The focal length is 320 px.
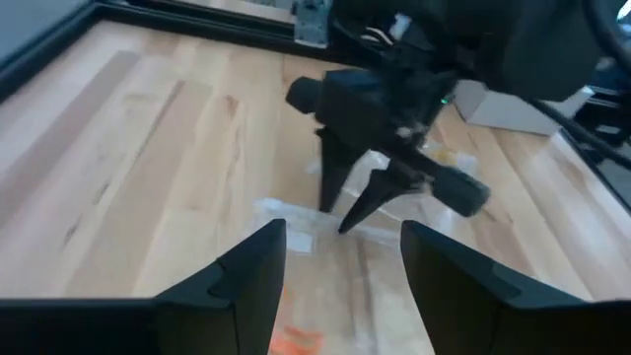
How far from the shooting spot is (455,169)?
0.692 ft

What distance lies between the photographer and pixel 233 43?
49.1 cm

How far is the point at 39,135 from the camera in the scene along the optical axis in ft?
0.982

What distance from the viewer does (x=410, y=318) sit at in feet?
0.825

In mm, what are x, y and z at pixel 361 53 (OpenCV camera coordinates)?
(69, -201, 506)

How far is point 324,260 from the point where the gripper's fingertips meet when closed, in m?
0.168

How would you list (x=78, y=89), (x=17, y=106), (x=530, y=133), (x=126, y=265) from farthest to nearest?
(x=530, y=133) → (x=78, y=89) → (x=17, y=106) → (x=126, y=265)

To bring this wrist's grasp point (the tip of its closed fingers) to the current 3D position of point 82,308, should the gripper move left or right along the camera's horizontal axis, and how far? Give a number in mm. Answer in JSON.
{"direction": "left", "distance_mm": 35}

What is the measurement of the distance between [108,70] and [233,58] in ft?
0.519

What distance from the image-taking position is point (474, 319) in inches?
2.59

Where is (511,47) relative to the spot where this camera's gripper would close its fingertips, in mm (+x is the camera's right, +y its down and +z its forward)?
(84, -84, 45)

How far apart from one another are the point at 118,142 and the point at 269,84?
0.665 ft

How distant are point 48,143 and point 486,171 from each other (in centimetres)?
47.8

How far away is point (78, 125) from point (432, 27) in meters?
0.337

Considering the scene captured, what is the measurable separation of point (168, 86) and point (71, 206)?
19.0 centimetres

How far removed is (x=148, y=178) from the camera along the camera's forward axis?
0.291 metres

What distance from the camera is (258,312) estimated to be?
74 millimetres

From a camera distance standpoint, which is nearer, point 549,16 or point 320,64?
point 549,16

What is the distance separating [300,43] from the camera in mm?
497

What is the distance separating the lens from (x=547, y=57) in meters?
0.161

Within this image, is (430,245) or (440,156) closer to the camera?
(430,245)

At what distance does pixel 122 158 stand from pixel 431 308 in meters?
0.311

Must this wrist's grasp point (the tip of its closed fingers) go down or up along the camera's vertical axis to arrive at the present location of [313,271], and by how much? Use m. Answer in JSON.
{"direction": "down", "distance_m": 0.055}

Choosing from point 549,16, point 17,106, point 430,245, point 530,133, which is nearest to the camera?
point 430,245

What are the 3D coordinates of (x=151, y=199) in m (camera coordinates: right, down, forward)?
(-0.145, 0.017, 0.277)

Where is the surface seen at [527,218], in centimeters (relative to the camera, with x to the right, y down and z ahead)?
(23.7, 4.3, 35.7)

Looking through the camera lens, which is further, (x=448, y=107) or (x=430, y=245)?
(x=448, y=107)
